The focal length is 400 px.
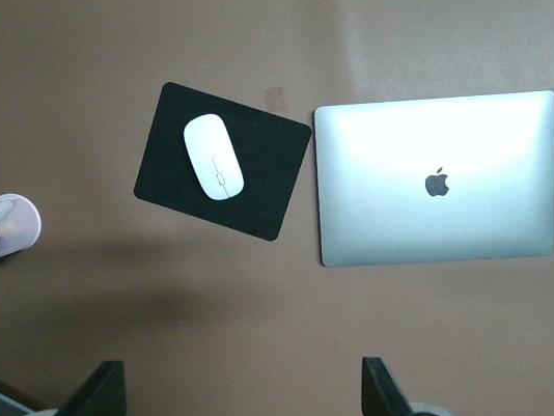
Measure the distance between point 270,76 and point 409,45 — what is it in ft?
0.589

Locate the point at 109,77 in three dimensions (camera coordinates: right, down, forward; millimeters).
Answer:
(-223, -174, 532)

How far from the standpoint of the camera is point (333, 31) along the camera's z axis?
514mm

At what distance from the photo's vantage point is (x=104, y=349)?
571mm

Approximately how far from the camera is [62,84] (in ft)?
1.755

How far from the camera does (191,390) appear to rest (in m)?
0.572

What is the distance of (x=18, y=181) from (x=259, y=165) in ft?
1.111

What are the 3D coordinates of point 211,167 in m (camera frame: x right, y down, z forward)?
(-0.084, -0.052, 0.515)

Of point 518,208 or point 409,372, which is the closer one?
point 518,208

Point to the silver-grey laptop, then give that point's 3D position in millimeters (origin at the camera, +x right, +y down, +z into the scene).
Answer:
(437, 177), at (207, -39, 521)

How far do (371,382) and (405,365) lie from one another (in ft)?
1.566

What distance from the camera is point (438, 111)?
1.683ft

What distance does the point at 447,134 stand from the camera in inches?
20.28

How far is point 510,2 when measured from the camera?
1.646 ft

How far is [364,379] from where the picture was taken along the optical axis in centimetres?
14.1

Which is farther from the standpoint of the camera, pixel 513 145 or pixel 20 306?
pixel 20 306

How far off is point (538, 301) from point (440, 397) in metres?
0.188
